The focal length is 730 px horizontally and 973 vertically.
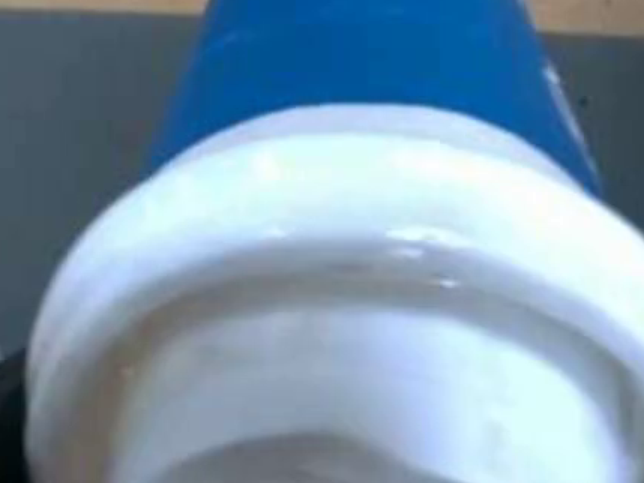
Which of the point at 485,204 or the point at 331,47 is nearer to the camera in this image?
the point at 485,204

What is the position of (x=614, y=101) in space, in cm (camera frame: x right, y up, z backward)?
(8.0, 2.8, -20.5)

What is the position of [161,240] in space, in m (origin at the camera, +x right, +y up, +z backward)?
(-0.017, 0.000, -0.078)

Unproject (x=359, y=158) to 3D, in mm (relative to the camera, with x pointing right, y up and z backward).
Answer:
(4, 6, -76)

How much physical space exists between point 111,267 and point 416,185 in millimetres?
34

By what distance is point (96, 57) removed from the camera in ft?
0.715

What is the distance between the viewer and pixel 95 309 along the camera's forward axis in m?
0.081

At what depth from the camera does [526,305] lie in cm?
7.7

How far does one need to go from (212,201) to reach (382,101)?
0.070 feet

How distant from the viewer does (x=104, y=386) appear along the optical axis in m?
0.085

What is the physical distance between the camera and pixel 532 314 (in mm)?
78

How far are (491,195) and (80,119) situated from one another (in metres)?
0.157

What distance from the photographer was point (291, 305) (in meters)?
0.078

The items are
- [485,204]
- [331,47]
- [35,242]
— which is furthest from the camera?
[35,242]

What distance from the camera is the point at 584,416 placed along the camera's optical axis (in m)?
0.079

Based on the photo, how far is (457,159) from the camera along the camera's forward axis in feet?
0.250

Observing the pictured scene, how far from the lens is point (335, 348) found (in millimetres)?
77

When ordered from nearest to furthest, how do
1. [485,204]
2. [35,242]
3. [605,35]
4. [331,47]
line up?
[485,204] < [331,47] < [35,242] < [605,35]

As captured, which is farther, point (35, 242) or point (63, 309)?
point (35, 242)

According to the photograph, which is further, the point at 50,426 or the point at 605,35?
the point at 605,35

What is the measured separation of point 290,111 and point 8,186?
0.446 feet
